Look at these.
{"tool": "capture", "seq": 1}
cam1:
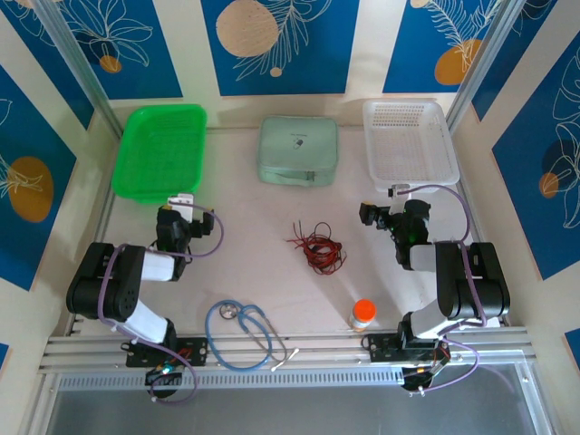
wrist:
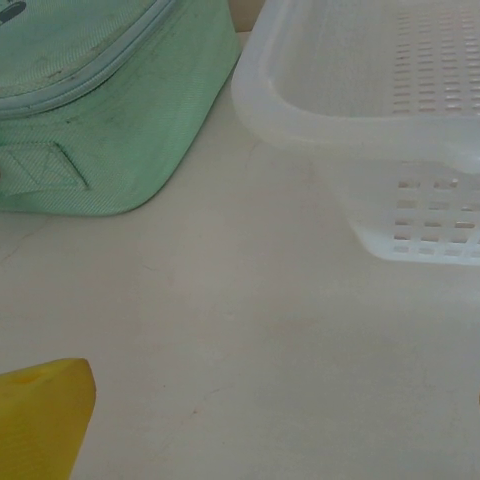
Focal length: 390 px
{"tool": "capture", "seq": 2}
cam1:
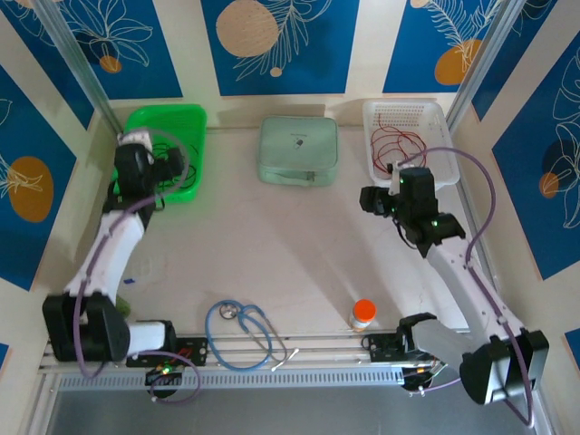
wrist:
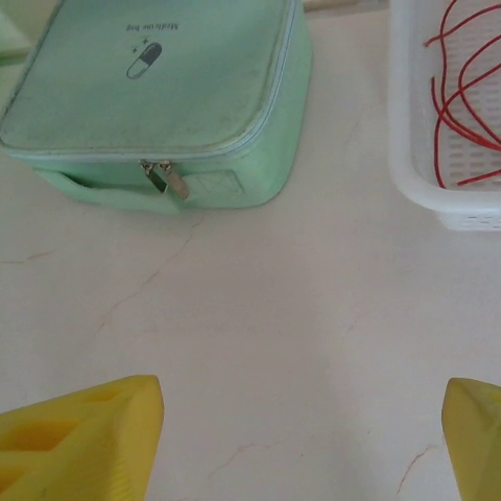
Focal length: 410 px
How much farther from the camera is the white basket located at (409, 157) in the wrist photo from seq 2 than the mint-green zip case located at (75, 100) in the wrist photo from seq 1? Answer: 0.049 m
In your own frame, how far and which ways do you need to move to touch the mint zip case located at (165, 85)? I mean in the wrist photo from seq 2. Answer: 0.112 m to the left, then 0.043 m up, then 0.289 m forward
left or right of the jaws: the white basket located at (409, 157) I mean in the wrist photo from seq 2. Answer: right
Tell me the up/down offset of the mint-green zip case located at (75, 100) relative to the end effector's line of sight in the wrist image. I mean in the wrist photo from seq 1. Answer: 0.048 m up
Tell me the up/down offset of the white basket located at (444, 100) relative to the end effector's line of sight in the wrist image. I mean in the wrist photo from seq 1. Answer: 0.040 m up
